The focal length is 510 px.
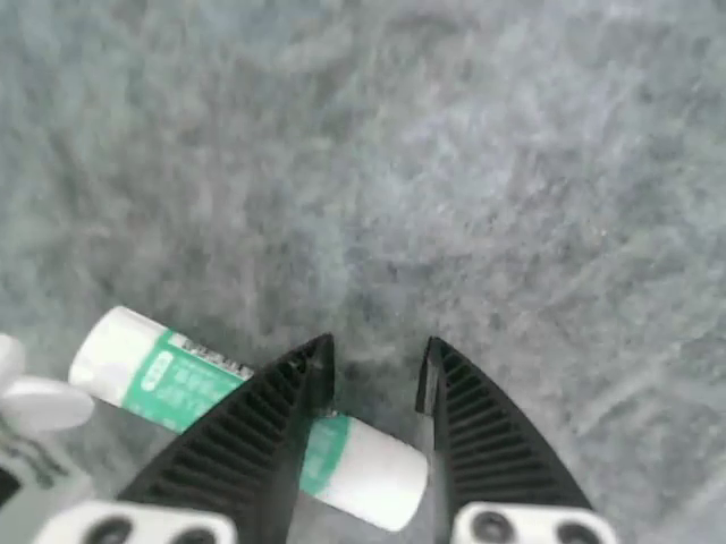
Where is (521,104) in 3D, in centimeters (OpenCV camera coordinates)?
(3.6, -4.1, 12.4)

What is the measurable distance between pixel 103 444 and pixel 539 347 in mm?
128

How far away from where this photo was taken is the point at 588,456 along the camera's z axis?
0.146 m

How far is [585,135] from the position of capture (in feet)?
0.416

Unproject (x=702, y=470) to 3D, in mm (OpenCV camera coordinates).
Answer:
(93, 56, 145)

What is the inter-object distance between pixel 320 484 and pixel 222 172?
0.082 metres

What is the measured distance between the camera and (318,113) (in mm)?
126

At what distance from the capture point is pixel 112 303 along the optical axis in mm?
140

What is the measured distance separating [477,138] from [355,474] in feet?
0.291

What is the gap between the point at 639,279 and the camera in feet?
0.442

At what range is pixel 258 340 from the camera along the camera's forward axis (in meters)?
0.141

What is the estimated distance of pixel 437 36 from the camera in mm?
120

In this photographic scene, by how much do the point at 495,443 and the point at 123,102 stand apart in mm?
115

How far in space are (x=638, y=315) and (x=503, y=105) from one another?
6.6 cm

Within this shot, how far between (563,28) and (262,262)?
0.303 feet

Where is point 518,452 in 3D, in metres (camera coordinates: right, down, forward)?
(0.026, 0.033, 0.093)

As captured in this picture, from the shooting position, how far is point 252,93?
12.4 cm

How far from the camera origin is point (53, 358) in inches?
5.80
